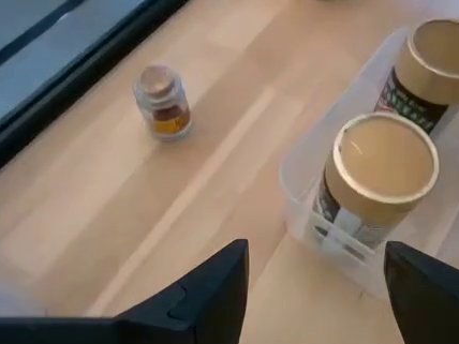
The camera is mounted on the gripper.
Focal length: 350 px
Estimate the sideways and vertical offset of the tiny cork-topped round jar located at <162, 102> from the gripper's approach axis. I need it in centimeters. Move 10.4 cm to the left and 3.1 cm up.
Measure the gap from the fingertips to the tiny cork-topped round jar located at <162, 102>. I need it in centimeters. That's about 22.4 cm.
